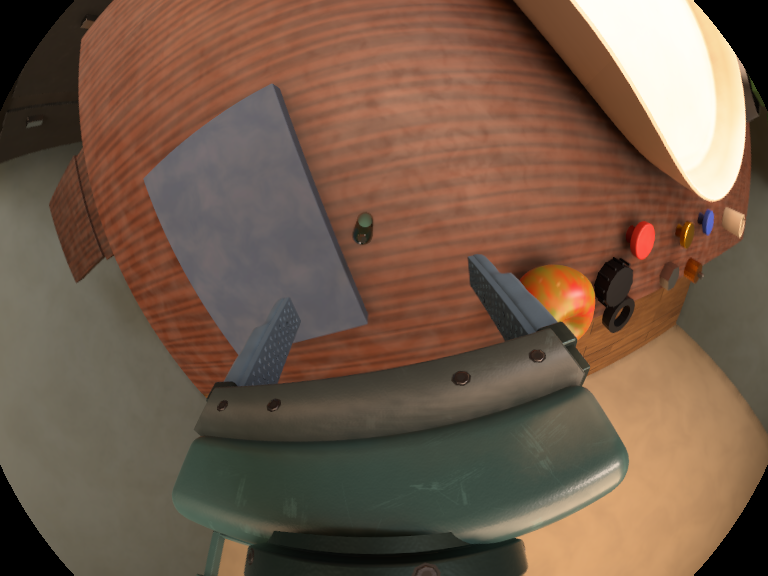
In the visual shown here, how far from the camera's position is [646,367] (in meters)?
1.490

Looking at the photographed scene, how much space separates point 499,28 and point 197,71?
43.5cm

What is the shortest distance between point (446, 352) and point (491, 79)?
0.450 metres

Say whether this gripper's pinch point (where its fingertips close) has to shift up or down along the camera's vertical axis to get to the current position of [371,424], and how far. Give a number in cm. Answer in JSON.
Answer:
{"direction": "down", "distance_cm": 2.9}

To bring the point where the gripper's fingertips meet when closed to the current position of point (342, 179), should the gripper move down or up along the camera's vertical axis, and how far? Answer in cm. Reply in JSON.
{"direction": "up", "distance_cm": 14.1}

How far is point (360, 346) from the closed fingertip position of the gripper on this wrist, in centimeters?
30.4

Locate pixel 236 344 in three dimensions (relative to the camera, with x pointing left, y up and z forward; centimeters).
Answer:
(26.5, -10.2, 39.8)

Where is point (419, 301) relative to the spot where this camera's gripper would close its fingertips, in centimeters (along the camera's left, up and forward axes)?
(-5.9, -1.9, 24.3)

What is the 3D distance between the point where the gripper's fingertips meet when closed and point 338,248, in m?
0.200

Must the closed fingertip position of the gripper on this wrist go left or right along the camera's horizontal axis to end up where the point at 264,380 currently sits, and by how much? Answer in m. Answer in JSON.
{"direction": "left", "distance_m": 0.052}

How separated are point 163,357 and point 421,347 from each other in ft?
6.897

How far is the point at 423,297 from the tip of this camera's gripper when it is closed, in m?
0.248

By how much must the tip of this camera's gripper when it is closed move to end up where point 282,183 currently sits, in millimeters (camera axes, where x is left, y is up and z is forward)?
(121, 130, 125)

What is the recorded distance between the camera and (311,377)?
476 mm

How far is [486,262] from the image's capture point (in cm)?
12.9

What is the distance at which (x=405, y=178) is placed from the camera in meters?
0.307

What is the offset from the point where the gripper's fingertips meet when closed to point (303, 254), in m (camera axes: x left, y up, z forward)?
(0.103, 0.046, 0.171)

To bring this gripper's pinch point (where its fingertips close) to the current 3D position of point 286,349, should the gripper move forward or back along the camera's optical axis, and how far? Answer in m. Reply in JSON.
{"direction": "back", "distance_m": 0.020}

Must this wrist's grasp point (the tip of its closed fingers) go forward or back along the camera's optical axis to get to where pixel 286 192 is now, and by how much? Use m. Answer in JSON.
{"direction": "forward", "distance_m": 0.130}

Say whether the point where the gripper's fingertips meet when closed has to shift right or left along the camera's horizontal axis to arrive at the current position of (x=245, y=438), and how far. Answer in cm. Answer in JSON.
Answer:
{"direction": "left", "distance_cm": 3.4}
